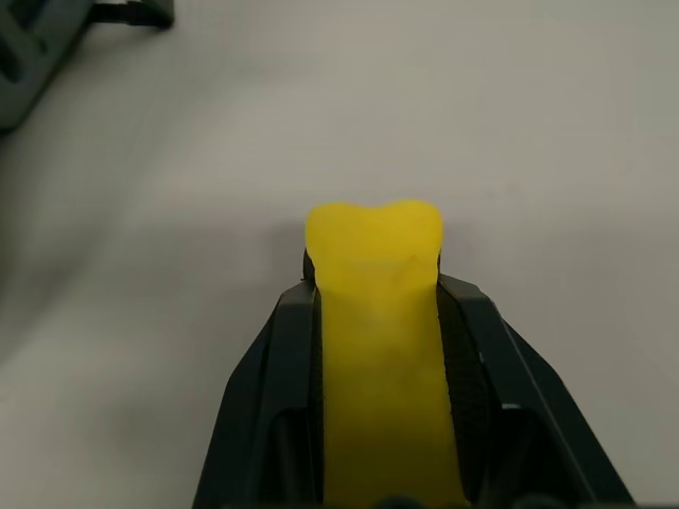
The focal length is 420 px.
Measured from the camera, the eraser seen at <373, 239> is 10.1cm away.
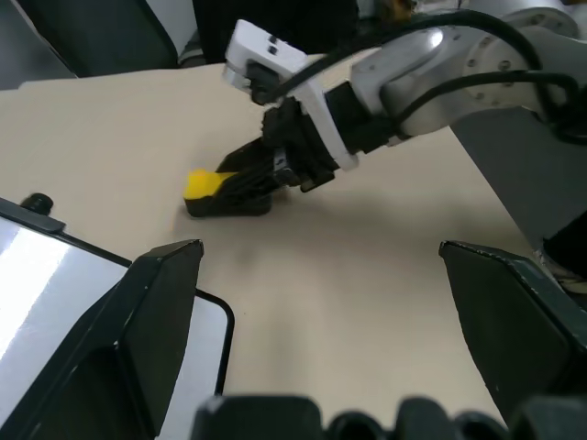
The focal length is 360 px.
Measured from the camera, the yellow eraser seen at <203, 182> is 28.5cm away.
